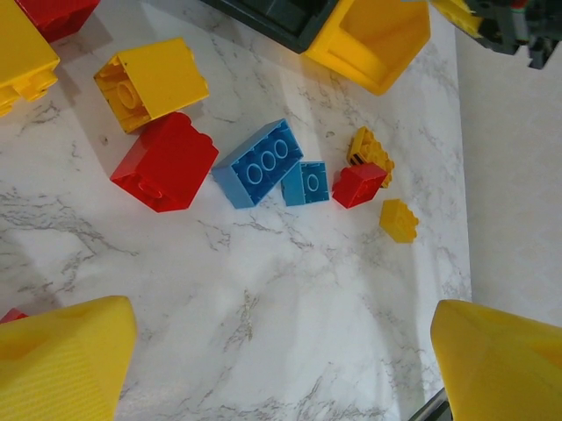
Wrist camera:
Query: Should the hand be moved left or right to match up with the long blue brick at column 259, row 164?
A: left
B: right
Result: A
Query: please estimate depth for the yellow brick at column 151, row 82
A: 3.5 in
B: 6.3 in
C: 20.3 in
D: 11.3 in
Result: B
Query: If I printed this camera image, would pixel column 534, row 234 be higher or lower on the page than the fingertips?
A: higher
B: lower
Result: A
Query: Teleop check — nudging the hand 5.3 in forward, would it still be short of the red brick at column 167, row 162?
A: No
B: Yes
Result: A
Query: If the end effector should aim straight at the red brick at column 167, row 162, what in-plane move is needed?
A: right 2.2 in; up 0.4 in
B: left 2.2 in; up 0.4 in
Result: B
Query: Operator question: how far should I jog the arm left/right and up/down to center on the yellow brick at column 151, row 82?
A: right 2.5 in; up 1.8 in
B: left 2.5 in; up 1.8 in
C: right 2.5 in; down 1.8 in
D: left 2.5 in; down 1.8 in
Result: B
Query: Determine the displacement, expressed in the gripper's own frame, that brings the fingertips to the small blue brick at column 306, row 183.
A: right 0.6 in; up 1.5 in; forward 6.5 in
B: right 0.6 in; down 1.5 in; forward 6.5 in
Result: B
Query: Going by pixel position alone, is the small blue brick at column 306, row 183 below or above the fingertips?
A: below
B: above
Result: B
